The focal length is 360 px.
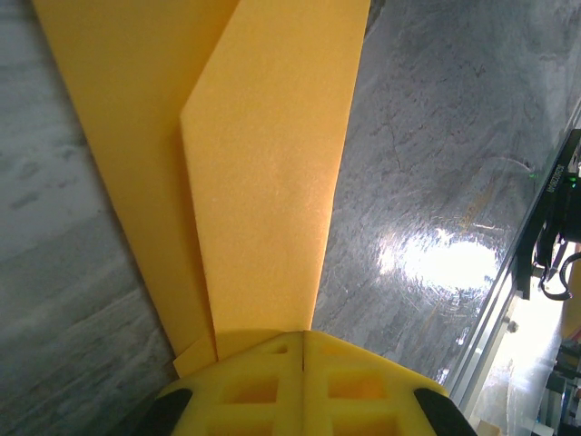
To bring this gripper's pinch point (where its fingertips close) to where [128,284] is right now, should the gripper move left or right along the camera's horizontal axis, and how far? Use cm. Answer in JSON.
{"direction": "left", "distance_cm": 3.0}

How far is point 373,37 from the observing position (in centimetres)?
9.8

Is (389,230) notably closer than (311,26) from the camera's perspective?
No

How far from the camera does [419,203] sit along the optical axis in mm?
137

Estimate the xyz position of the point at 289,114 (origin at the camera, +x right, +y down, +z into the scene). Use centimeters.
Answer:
(-0.1, -2.1, 7.2)

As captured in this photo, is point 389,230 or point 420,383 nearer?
point 420,383

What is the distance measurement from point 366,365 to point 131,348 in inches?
1.76

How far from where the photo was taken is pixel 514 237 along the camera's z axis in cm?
26.6

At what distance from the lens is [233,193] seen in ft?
0.220

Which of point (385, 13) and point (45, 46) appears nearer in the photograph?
point (45, 46)

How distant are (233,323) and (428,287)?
0.112m

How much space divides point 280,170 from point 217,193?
0.049 feet

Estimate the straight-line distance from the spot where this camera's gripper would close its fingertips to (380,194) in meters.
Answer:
0.055

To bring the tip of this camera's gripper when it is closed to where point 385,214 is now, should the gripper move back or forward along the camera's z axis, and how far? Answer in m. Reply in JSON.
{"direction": "forward", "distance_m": 0.026}

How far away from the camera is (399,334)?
0.145 metres

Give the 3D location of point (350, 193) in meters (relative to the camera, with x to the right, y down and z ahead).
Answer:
(0.016, -0.007, 0.103)

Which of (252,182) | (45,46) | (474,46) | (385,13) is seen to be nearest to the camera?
(45,46)

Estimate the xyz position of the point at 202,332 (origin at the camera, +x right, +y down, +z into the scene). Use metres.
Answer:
(-0.018, 0.022, 0.070)

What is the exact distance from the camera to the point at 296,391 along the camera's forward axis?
62mm

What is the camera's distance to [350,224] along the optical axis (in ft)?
0.347

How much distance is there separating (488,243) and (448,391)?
0.304 ft

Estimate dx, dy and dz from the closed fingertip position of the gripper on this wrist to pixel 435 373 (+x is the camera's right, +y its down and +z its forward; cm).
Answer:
(7.3, 4.7, 9.4)

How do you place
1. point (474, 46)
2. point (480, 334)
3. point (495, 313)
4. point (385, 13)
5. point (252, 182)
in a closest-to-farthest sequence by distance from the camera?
1. point (252, 182)
2. point (385, 13)
3. point (474, 46)
4. point (480, 334)
5. point (495, 313)

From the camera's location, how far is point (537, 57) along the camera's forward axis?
0.226 m

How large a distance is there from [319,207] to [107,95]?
0.161ft

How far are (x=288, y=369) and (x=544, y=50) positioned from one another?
274 millimetres

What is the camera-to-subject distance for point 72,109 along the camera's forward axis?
0.050 metres
